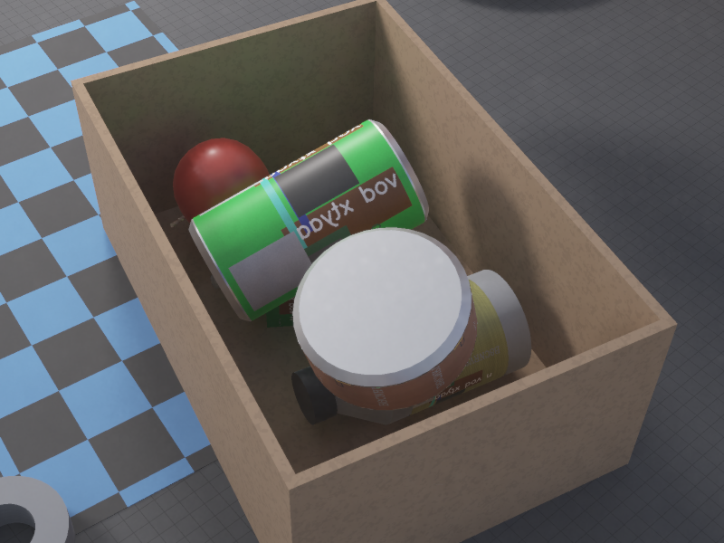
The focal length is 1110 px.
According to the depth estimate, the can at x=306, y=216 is 59.5 cm from the camera.
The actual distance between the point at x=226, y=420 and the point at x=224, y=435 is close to 2.3 cm.
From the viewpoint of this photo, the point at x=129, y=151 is 68.5 cm away.
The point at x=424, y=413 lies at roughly 62.8 cm from the camera.
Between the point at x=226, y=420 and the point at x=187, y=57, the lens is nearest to the point at x=226, y=420.
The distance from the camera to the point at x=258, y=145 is 73.2 cm.
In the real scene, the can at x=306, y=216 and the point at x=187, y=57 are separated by 13.7 cm, point to point.
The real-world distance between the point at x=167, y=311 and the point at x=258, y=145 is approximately 17.6 cm.
